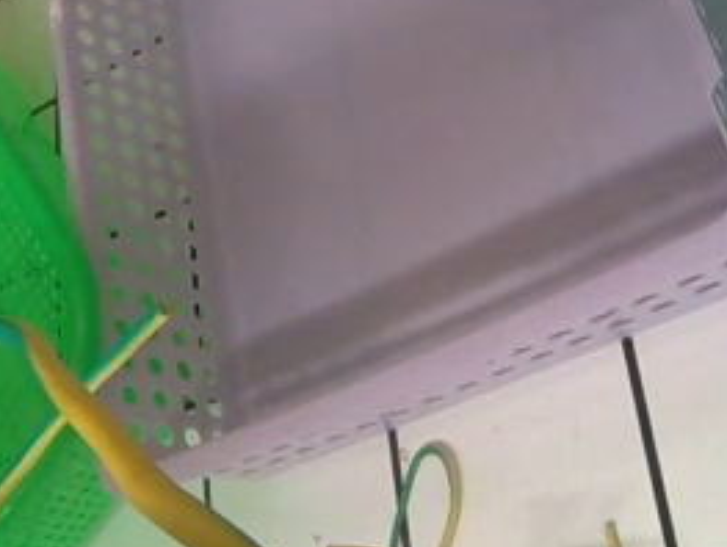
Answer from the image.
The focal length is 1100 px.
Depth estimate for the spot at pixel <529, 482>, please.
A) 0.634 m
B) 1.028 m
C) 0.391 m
C
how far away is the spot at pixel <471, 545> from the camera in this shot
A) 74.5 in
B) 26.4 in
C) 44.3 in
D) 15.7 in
D
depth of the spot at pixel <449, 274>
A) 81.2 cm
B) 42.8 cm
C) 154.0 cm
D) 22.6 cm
B
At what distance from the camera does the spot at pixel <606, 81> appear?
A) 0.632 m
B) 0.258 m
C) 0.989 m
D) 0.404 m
D
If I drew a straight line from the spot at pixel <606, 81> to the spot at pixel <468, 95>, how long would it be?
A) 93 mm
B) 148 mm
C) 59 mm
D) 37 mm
C
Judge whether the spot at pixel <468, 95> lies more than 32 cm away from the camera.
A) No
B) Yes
B
